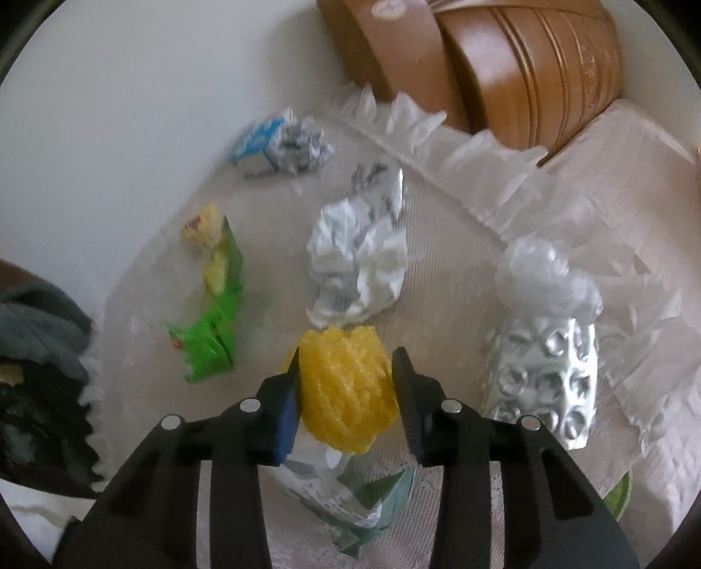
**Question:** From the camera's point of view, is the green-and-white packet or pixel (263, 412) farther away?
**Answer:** That's the green-and-white packet.

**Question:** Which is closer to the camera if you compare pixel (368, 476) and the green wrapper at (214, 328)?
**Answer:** Going with pixel (368, 476).

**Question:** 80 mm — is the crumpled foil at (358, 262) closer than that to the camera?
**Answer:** no

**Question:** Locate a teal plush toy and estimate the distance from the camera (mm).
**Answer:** There isn't a teal plush toy in this view.

